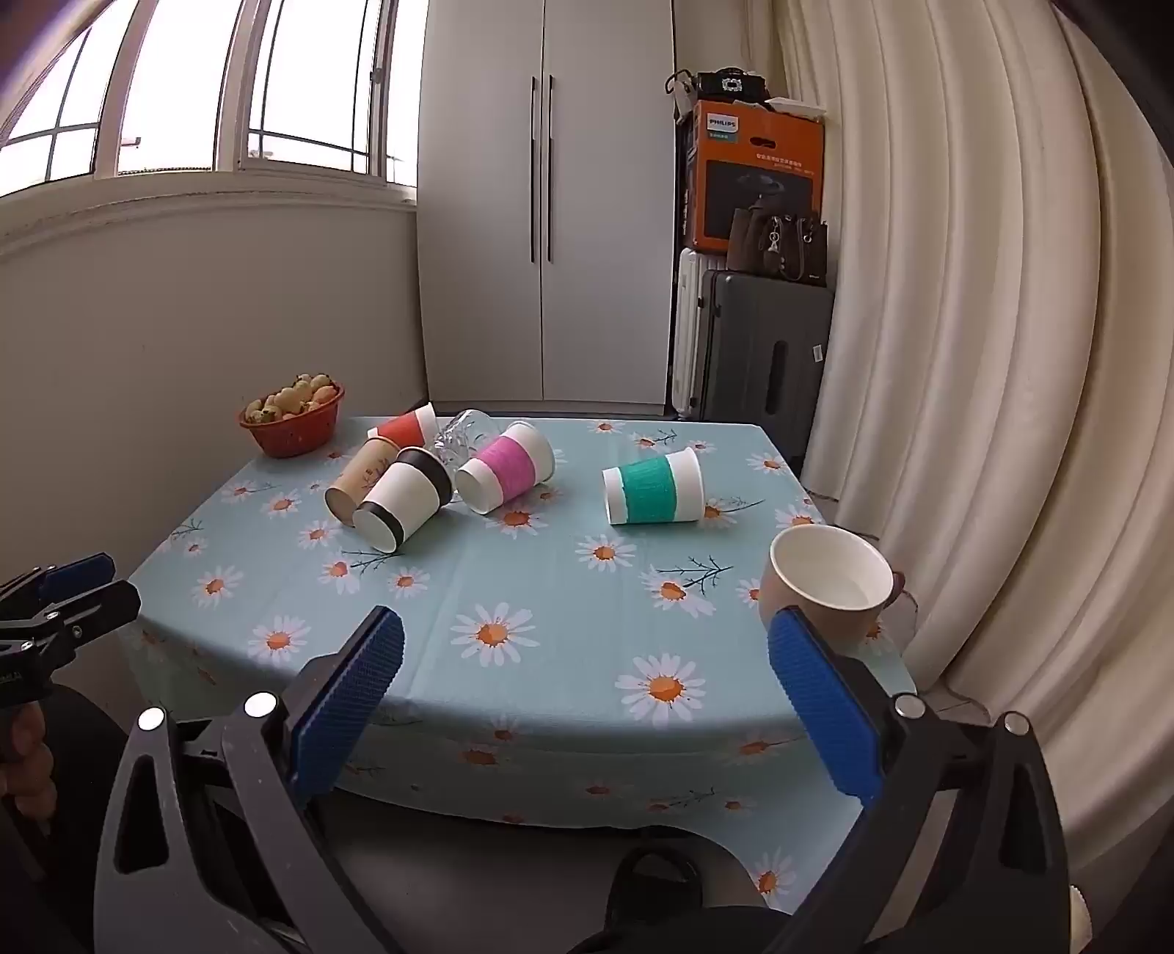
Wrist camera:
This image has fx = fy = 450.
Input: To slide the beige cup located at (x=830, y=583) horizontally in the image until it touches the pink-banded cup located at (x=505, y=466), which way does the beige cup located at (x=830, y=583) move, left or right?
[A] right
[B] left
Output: B
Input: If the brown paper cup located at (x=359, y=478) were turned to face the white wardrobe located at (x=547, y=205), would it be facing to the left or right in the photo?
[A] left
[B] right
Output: B
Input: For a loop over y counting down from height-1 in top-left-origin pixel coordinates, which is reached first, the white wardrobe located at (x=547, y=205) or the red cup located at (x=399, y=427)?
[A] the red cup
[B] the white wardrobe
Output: A
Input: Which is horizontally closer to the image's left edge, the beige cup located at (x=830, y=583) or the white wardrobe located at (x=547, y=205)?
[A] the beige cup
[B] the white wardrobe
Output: B
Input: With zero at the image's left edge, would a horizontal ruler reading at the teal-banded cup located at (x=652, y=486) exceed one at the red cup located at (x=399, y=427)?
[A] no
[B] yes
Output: B
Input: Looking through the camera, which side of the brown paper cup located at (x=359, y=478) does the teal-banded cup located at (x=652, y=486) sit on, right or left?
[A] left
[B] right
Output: B
